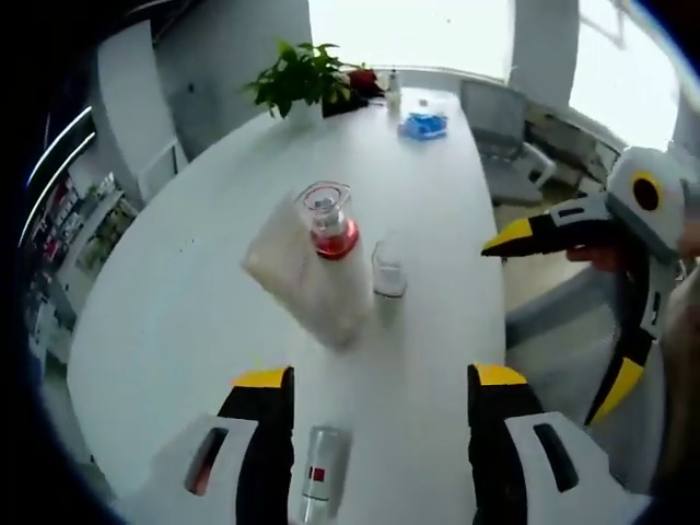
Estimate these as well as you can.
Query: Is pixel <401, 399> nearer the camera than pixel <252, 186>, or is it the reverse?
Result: pixel <401, 399>
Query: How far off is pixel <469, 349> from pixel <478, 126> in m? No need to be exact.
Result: 1.32 m
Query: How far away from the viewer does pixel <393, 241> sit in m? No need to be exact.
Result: 0.35 m
